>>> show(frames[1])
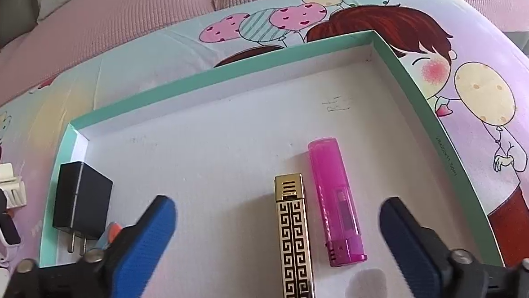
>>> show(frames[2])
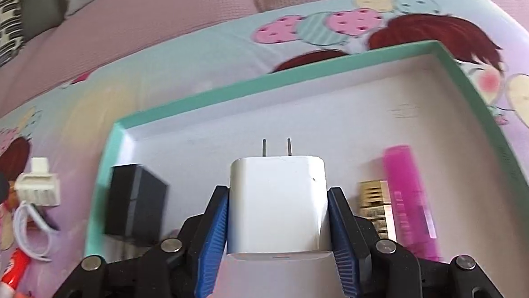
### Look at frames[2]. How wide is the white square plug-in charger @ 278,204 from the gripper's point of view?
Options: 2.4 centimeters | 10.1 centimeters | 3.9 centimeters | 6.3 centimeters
3.9 centimeters

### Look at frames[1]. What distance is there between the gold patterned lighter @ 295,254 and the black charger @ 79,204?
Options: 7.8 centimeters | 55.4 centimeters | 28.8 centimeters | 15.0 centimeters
15.0 centimeters

